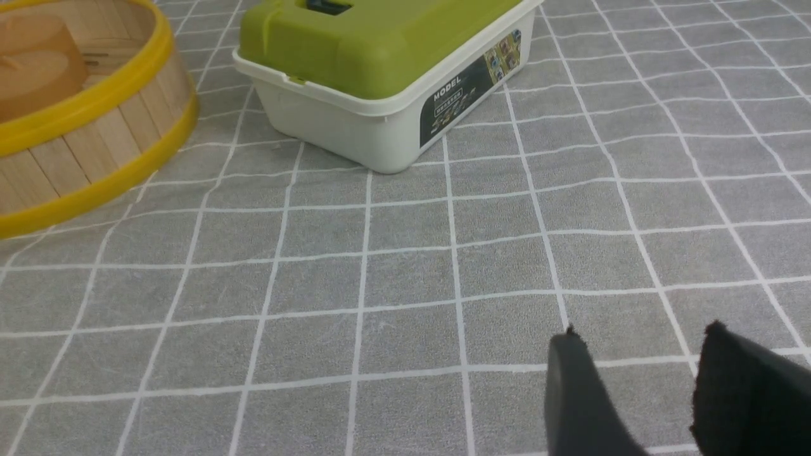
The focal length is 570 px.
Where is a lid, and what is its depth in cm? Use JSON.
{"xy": [358, 46], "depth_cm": 30.7}
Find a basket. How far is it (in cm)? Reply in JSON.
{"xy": [89, 146], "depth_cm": 35.3}
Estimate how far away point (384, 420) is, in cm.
23.9
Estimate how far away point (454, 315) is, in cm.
27.4
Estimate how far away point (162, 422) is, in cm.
25.1
